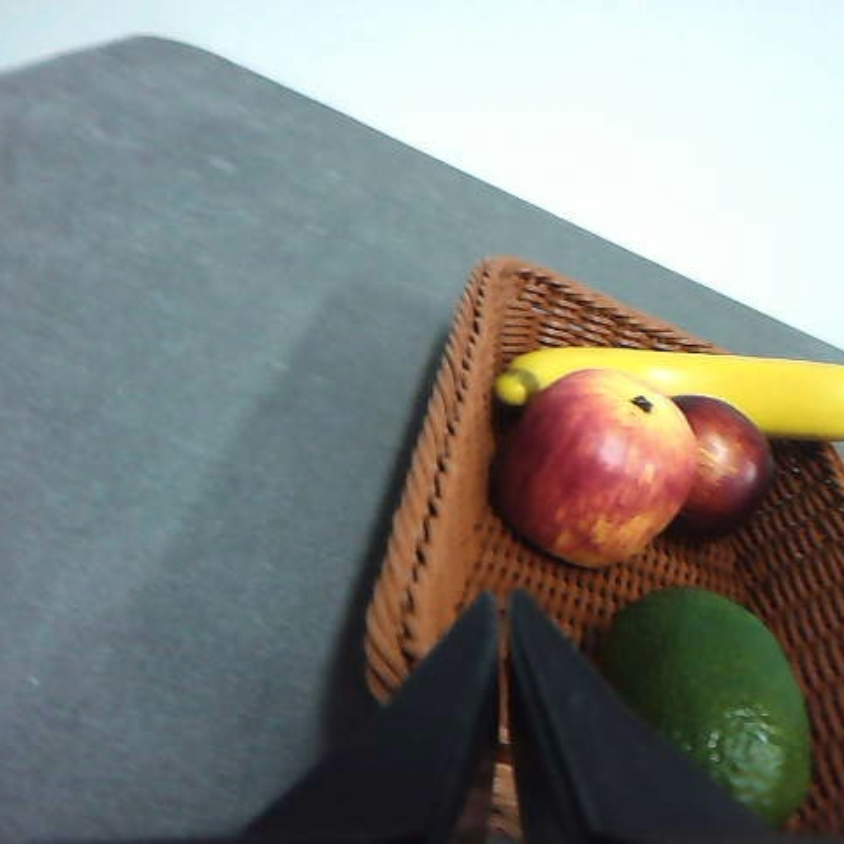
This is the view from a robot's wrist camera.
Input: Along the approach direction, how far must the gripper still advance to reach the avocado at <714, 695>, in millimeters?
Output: Estimated 75 mm.
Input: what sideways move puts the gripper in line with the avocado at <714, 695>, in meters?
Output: Maybe 0.057 m right.
